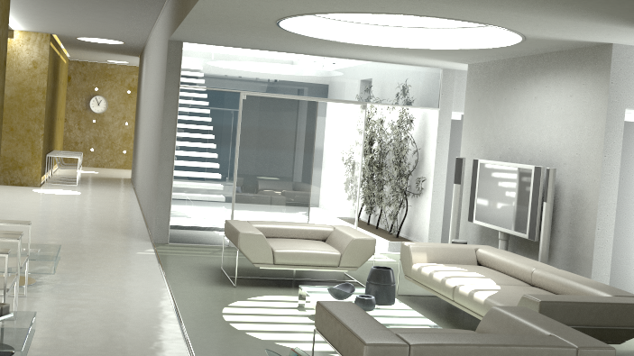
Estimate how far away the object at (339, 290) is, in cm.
698.2
